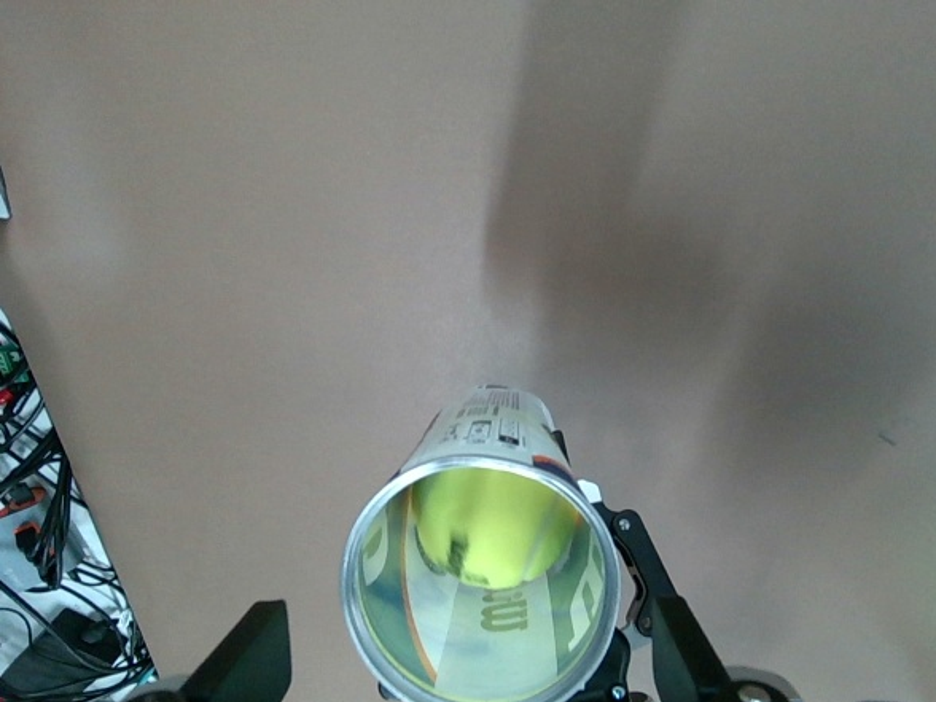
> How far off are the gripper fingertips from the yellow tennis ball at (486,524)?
8.9 centimeters.
